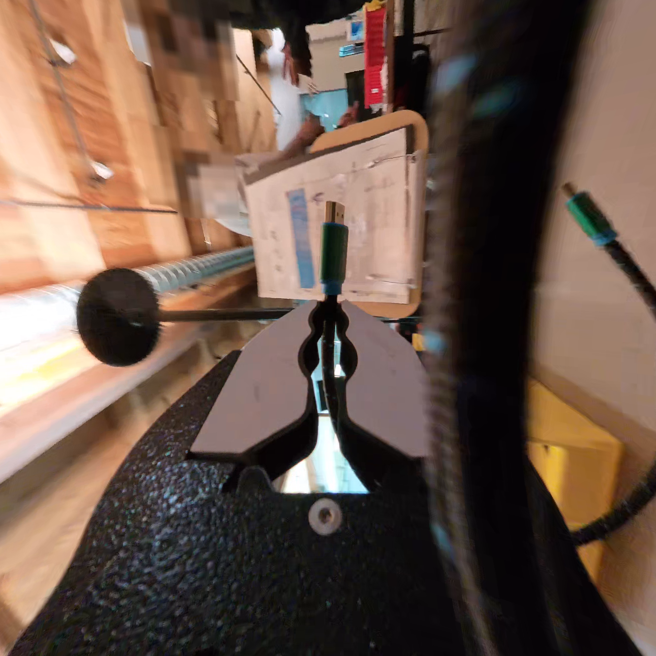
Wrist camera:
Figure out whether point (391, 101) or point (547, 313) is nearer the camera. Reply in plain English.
When point (547, 313) and point (391, 101) are compared by distance to the camera, the closer is point (547, 313).
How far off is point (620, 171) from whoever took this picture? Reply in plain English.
Point (620, 171) sits 0.20 m from the camera.
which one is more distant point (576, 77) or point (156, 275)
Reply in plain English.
Of point (576, 77) and point (156, 275), the one farther from the camera is point (156, 275).
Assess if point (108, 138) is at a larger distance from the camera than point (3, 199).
Yes
